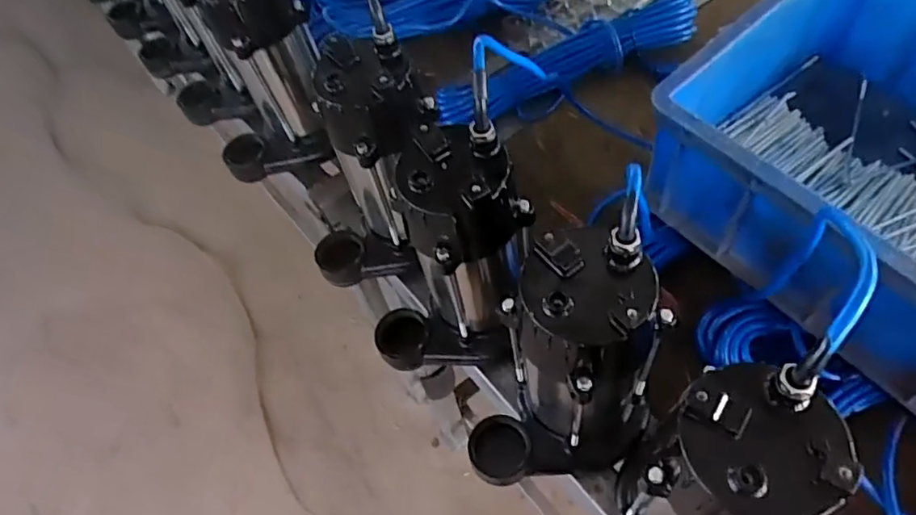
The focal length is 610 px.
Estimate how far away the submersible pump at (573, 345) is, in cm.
44.5
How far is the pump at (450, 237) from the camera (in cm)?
52.6
